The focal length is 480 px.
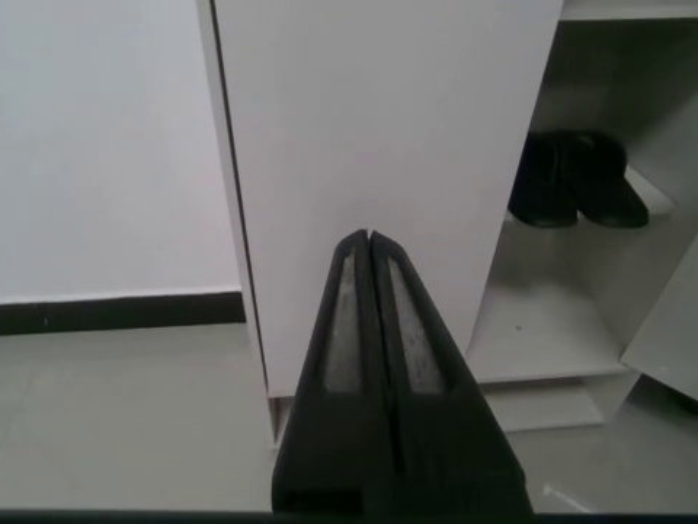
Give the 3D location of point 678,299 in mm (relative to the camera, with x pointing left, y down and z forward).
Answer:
(-321, 36, 479)

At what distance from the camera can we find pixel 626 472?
598 mm

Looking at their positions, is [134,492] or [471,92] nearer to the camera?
[471,92]

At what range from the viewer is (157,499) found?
0.544 meters

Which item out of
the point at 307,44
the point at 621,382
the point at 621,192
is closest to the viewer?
the point at 307,44

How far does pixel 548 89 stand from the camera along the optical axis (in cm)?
58.8

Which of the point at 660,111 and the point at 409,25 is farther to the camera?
the point at 660,111

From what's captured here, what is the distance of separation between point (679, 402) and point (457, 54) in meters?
0.621

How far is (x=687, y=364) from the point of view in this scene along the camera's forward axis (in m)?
0.510

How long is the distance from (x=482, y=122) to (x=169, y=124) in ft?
1.216

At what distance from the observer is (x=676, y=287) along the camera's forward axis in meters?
0.474

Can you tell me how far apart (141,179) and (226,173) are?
0.312 m

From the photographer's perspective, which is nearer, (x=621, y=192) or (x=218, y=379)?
(x=621, y=192)

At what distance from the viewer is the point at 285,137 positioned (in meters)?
0.321

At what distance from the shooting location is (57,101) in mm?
518

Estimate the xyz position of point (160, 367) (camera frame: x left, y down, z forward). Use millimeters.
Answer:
(271, 151, 675)

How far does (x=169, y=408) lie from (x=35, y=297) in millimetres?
261

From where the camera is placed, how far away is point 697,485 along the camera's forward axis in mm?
591

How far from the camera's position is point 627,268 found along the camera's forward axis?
565 mm

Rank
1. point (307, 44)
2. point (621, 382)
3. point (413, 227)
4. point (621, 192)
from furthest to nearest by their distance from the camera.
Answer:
point (621, 382), point (621, 192), point (413, 227), point (307, 44)

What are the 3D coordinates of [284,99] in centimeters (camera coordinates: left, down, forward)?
(4.2, -10.3, 30.5)

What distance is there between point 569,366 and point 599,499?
0.166 meters

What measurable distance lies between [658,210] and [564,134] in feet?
0.420
